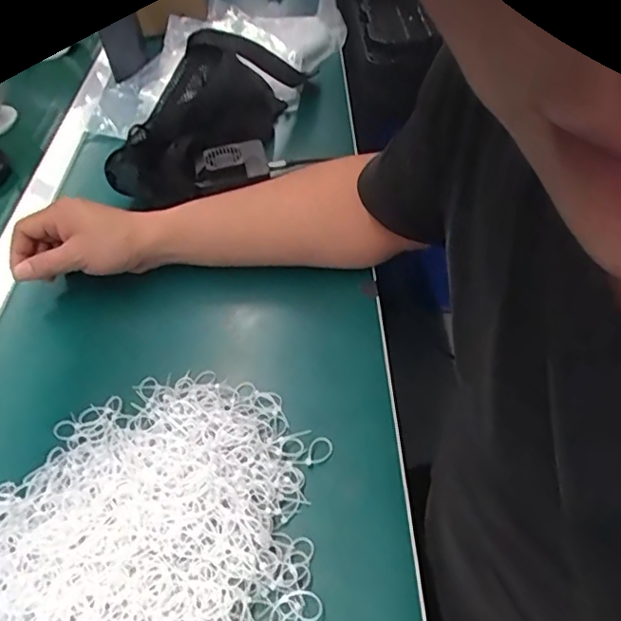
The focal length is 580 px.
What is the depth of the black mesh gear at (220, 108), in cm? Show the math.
Endpoints: (256, 42), (143, 209)
Real span ~ 24.0 cm
Span in pixels = sqrt((256 - 143)**2 + (209 - 42)**2) = 202 px
Depth = focal length * real span / span in pixels = 580 * 24.0 / 202 = 68.9 cm
